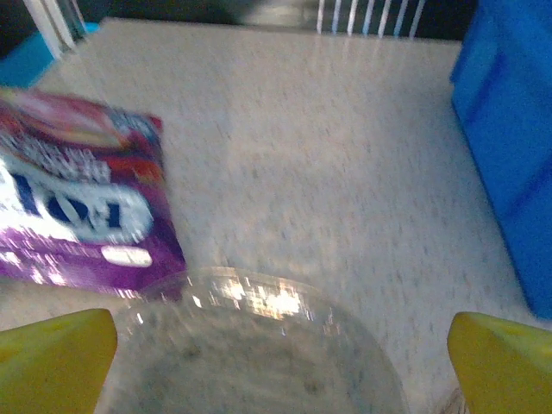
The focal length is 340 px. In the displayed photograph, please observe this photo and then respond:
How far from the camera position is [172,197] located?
23.1cm

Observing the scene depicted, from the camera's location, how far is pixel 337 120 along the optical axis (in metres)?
0.290

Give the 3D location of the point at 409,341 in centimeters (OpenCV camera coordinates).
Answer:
(6.9, 7.0, 17.3)

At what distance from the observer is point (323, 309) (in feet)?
0.601

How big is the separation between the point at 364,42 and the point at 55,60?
37.4cm

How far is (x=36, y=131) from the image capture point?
0.603ft

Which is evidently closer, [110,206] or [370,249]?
[110,206]

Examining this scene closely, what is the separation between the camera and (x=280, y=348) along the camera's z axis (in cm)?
17.0

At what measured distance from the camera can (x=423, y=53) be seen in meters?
0.367

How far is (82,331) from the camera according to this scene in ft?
0.262

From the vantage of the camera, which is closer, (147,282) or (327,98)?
(147,282)

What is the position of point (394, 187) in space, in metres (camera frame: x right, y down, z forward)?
(0.085, -0.014, 0.241)

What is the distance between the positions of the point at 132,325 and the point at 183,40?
0.324 metres

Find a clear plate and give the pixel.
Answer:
(259, 301)

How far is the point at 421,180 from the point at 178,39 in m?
0.310

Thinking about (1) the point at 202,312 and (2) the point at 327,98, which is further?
(2) the point at 327,98

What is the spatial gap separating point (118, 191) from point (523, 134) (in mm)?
230

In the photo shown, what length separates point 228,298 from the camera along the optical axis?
0.186 meters
